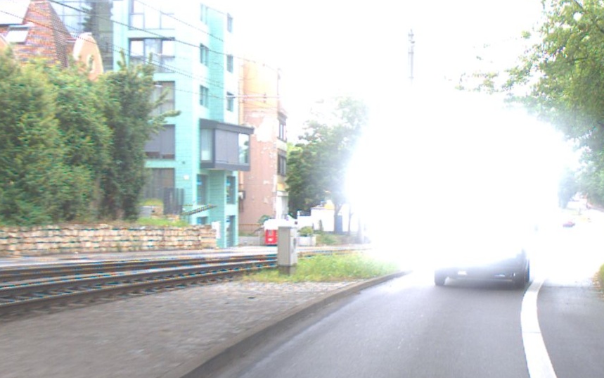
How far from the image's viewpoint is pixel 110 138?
56.9 meters

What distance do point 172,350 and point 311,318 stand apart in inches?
194

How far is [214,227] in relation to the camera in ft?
234

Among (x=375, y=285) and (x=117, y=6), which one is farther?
(x=117, y=6)

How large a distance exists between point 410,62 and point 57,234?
19027 millimetres

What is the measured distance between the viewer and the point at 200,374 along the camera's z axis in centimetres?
994

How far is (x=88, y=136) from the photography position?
54056 mm

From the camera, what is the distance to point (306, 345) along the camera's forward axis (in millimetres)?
12654

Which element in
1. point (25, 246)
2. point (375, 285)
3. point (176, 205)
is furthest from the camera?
point (176, 205)

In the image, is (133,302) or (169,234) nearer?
(133,302)

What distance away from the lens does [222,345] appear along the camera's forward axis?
1132cm

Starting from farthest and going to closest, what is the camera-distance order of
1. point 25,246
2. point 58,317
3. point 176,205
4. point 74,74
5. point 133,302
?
point 176,205 → point 74,74 → point 25,246 → point 133,302 → point 58,317

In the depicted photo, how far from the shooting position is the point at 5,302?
1865 cm

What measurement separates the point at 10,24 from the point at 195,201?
59.7 ft

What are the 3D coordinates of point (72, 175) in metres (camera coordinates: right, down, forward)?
(-10.45, -0.56, 52.77)

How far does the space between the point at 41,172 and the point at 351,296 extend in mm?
32462

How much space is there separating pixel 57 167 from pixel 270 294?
34025 millimetres

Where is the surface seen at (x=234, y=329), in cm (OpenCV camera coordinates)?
(-76, 151, 1294)

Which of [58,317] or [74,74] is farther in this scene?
[74,74]

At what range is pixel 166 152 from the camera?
80172 mm

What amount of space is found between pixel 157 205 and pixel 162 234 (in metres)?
13.0

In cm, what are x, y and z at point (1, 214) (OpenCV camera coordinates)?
(-1252, 102, 4839)

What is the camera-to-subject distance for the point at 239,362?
11123mm
